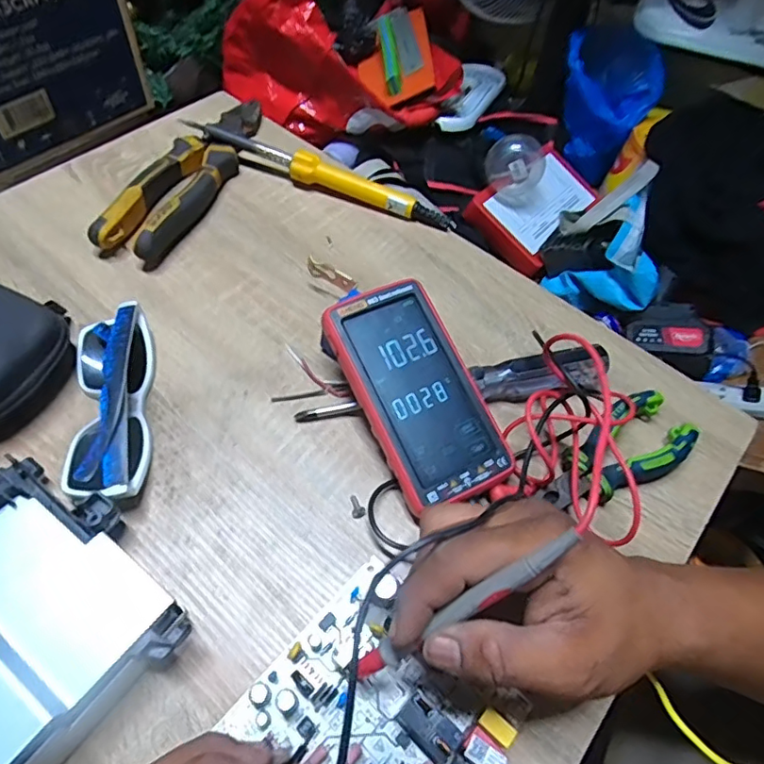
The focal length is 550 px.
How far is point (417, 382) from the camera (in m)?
0.351
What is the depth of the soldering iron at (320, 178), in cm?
50.8
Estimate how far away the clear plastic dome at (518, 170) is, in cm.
94.1
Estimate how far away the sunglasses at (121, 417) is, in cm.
35.4
